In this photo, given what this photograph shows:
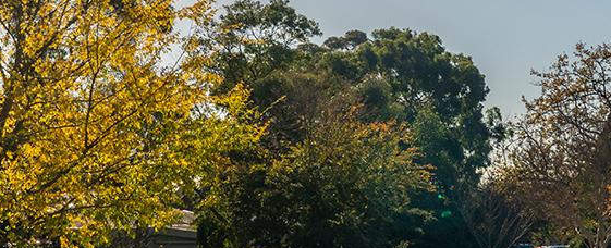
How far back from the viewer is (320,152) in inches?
1127

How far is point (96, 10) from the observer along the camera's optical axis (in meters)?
14.3

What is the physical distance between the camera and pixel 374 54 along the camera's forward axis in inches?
2907

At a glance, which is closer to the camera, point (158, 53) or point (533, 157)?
point (158, 53)

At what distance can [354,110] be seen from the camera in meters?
37.5

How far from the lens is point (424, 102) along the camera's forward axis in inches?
2844

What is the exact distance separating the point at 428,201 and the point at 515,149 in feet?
83.6

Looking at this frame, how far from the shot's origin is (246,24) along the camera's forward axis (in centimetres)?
4292

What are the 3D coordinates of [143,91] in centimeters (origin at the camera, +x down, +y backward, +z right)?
(-45, -1371, -229)

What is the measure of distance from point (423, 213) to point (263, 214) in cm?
1635

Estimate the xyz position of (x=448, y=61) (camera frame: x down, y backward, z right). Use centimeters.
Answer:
(-498, -7487, 1137)

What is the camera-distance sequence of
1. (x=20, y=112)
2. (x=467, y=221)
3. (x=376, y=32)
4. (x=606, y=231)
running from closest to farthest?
(x=20, y=112) → (x=606, y=231) → (x=467, y=221) → (x=376, y=32)

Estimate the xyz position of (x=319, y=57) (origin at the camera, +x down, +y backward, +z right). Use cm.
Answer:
(-426, -6067, 94)

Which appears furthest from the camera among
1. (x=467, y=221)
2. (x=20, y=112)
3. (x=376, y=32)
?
(x=376, y=32)

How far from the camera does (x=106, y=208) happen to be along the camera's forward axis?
13.1m

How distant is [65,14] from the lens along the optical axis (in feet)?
47.9

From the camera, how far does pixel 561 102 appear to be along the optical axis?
25.8 meters

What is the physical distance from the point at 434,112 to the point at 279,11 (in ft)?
80.3

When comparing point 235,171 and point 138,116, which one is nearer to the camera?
point 138,116

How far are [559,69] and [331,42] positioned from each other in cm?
5375

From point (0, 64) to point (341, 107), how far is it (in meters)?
23.2

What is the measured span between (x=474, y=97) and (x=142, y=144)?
6298 cm

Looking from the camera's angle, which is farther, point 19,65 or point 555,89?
point 555,89
